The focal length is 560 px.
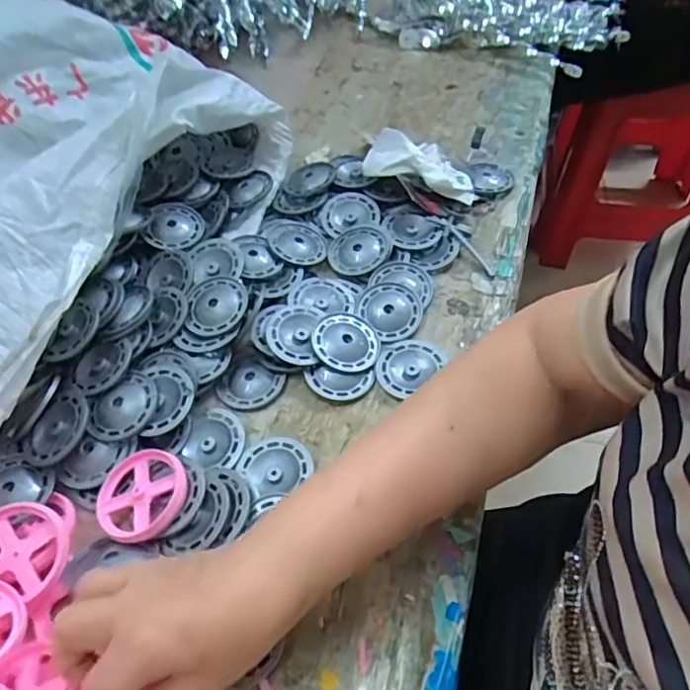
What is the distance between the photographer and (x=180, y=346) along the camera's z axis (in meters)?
0.47

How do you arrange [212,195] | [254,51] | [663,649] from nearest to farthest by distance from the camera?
[663,649] < [212,195] < [254,51]

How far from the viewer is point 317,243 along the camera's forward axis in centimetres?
54.5

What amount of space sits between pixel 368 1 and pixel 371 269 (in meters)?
0.49

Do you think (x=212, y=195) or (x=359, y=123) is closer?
(x=212, y=195)

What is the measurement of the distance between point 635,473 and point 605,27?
70.7 cm

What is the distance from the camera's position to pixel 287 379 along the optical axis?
1.524 feet

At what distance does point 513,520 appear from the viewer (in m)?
0.47

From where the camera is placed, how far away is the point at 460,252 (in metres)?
0.53

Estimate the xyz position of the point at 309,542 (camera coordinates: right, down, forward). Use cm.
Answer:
(-1.8, 10.1, 28.9)

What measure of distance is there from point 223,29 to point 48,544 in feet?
2.08

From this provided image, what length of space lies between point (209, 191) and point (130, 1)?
0.36 metres

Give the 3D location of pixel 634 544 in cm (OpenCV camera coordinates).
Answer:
(12.0, 8.3, 23.5)

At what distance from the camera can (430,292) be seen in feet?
1.66

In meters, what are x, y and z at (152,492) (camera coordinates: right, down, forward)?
(-0.133, 0.102, 0.390)

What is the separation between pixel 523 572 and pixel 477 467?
0.696 ft

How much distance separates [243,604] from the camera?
279mm

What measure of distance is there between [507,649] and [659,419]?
0.965 feet

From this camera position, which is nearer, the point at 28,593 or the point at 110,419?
the point at 28,593

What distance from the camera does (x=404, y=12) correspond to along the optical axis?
76.8 cm

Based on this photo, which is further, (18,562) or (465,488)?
(18,562)

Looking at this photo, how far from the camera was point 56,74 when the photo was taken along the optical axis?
505 millimetres

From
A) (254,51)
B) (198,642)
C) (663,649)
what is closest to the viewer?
(663,649)
